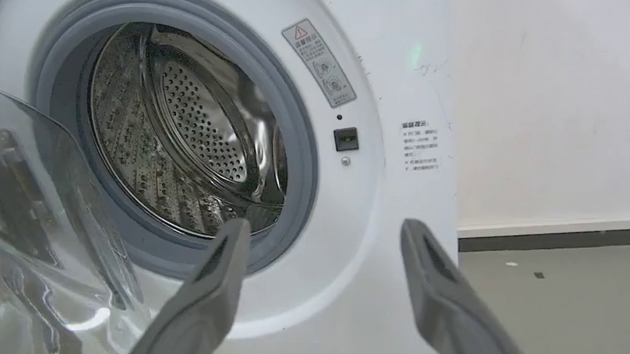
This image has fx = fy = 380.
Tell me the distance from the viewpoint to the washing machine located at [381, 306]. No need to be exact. About 42 cm.
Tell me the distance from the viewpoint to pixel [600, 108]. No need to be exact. About 74 cm.
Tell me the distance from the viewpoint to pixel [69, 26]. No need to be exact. About 39 cm.
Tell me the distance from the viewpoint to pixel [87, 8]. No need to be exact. About 37 cm.
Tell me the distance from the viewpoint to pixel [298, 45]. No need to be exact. About 35 cm.
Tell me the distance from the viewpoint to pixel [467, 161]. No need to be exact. About 83 cm.
